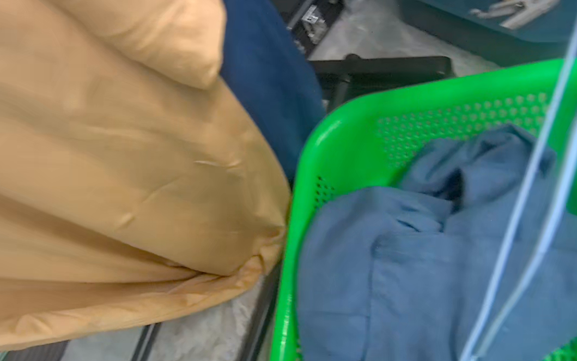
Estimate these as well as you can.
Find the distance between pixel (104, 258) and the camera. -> 12.4 inches
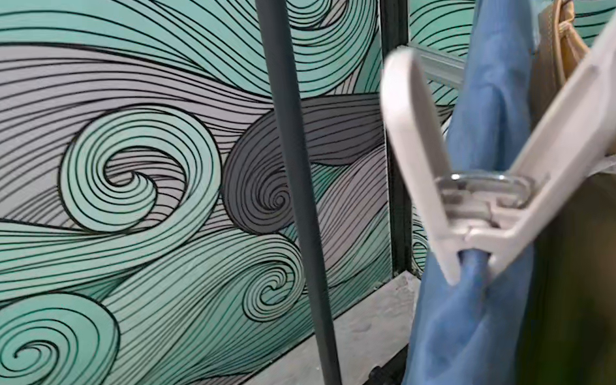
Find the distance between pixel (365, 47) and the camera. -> 24.5 inches
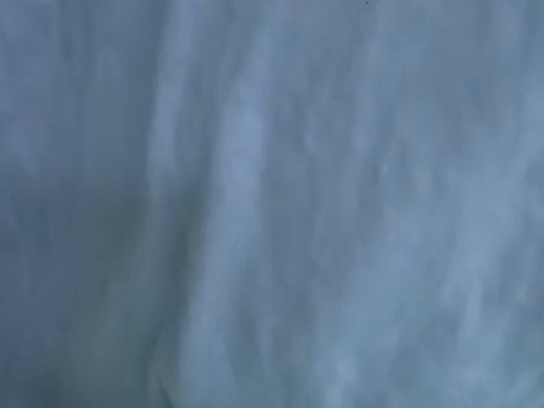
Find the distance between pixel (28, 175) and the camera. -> 7.9 inches
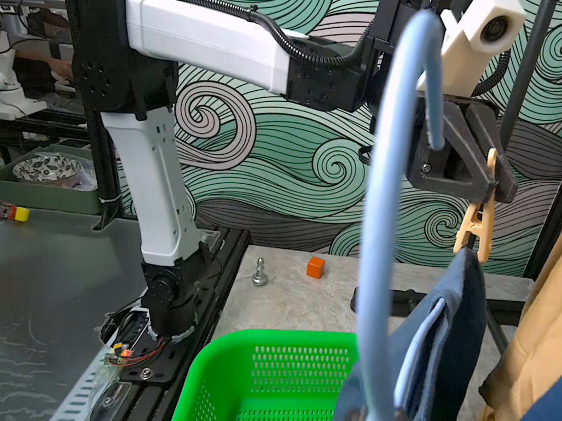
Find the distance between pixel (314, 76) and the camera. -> 14.3 inches
